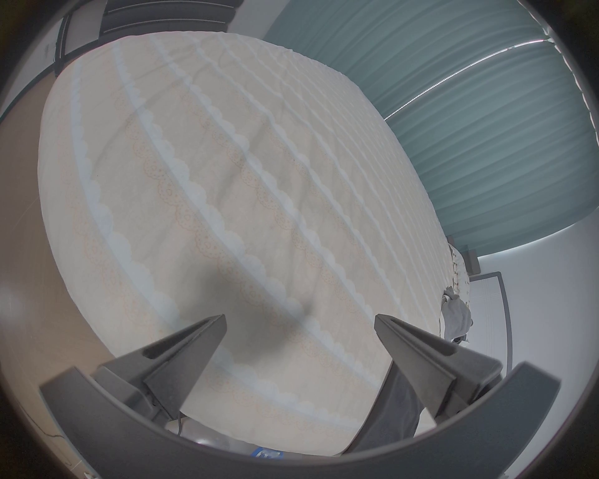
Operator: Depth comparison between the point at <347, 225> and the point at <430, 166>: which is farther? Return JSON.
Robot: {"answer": "point at <430, 166>"}
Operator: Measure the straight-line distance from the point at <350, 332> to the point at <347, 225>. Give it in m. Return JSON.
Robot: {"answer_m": 0.150}
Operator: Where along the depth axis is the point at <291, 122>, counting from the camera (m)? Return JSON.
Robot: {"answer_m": 0.227}
